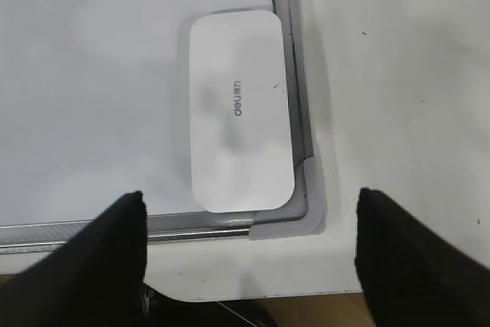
What gripper opening do I need for the white plastic eraser at (240, 131) in millimeters?
59
How long is it, the white plastic eraser at (240, 131) in millimeters?
129
What's the camera's distance to the white plastic eraser at (240, 131) in millimeters?
247
